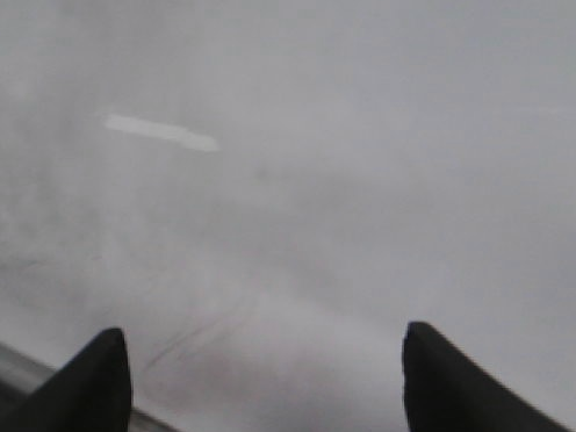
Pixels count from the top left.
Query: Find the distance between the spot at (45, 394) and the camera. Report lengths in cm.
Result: 8.6 cm, roughly.
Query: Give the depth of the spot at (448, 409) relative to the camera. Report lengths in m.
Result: It's about 0.086 m away.
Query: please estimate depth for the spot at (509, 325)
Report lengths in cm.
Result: About 20.5 cm.
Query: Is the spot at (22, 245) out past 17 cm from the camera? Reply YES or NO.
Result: YES
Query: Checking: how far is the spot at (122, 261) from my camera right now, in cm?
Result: Roughly 26.8 cm from the viewpoint.
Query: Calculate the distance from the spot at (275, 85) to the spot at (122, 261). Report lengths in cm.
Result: It comes to 11.3 cm.
